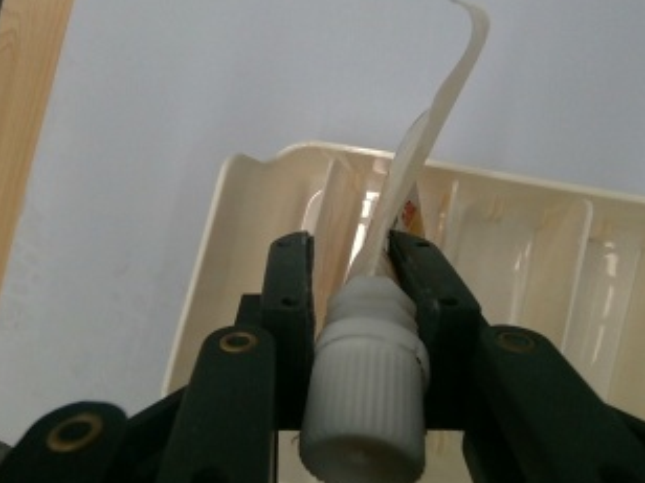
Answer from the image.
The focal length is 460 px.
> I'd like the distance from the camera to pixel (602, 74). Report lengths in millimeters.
246 mm
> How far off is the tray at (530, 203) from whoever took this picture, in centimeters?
22 cm
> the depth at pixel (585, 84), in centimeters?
25 cm
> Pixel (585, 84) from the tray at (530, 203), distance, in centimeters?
8 cm
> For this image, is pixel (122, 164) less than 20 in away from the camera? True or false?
True
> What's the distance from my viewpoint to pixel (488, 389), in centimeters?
7 cm
